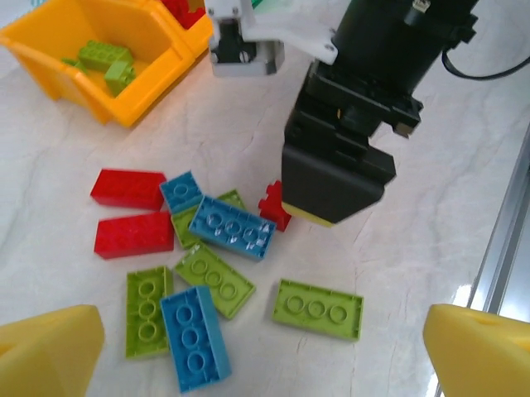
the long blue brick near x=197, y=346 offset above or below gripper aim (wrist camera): Down by 115 mm
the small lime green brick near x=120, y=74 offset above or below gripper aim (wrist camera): Up by 40 mm
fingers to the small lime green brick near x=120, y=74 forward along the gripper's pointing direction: 327 mm
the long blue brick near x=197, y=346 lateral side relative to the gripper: Left
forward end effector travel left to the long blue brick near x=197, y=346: 86 mm
